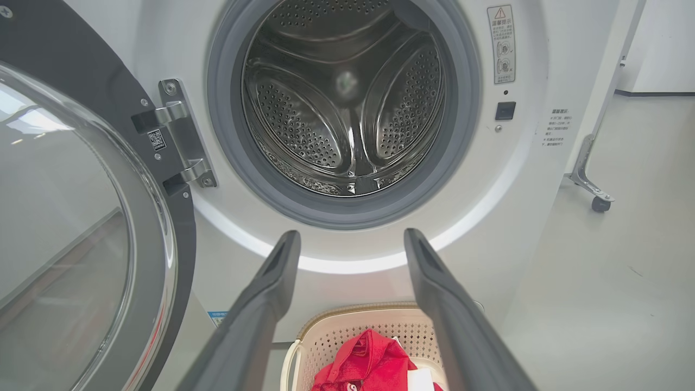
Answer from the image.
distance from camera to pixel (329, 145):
0.396 metres
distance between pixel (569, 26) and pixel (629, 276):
0.723 metres
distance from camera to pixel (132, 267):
0.240 metres
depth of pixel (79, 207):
0.213 metres
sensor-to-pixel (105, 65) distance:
0.215 metres
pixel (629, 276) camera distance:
0.644 metres
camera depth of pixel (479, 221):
0.383 metres
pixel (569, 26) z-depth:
0.255 metres
